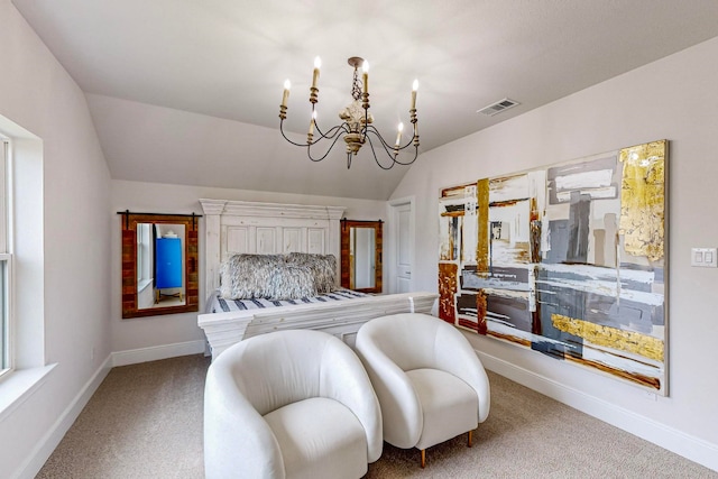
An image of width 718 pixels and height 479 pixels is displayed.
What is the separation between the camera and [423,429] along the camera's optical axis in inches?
71.6

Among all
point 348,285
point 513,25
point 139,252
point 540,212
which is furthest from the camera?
point 348,285

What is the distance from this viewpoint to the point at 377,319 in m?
2.38

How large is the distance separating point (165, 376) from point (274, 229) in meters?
2.02

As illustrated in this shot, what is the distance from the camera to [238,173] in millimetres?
3826

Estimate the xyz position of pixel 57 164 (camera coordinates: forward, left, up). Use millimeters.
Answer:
(2148, 2078, 519)

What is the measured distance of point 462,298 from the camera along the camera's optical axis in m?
3.58

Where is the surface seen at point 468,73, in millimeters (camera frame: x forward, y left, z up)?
(2285, -803, 1218)

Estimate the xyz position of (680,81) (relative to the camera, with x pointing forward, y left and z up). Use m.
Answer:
(2.05, -2.12, 1.04)

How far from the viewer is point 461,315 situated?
141 inches

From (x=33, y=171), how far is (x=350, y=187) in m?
3.28

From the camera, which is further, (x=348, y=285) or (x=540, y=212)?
(x=348, y=285)

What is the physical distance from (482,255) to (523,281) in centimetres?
51

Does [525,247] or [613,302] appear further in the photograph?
[525,247]

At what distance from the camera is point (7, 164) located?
1857mm

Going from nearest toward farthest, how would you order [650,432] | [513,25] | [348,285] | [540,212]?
1. [513,25]
2. [650,432]
3. [540,212]
4. [348,285]

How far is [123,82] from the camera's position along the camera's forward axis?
245 cm

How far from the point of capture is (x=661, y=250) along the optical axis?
2105 mm

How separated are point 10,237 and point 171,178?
6.14 feet

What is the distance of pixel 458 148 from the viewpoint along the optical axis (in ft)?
12.1

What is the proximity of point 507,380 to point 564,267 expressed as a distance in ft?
4.20

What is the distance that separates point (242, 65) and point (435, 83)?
1438 mm

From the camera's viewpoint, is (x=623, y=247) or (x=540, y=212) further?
(x=540, y=212)
